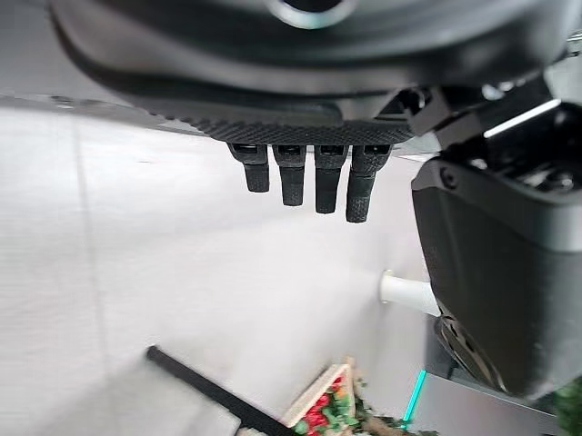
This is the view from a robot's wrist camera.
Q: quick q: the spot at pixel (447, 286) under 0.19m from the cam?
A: Yes.
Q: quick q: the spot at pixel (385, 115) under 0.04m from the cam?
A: No.
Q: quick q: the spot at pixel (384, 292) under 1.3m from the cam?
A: No.
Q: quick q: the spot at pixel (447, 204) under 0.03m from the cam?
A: No.
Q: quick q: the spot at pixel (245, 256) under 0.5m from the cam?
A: No.
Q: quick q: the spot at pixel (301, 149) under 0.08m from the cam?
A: No.
